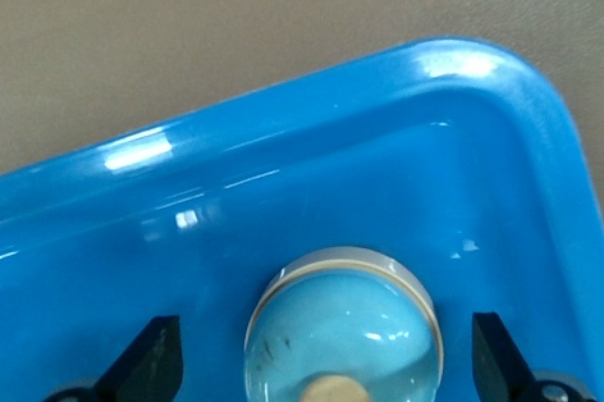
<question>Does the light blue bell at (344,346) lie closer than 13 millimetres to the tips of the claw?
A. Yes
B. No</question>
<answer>B.</answer>
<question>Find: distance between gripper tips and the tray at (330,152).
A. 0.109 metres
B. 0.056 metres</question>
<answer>B.</answer>
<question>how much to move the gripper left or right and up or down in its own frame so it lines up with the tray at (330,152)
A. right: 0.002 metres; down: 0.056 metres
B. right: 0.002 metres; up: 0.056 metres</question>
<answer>B.</answer>
